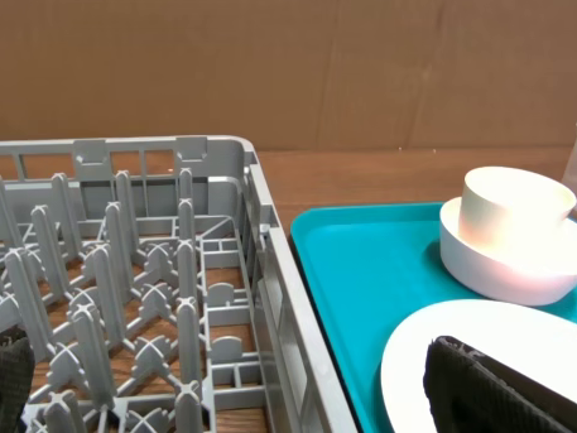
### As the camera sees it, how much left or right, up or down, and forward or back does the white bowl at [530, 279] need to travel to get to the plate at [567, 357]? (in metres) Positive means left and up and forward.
[-0.004, -0.049, -0.029]

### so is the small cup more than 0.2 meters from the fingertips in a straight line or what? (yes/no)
Yes.

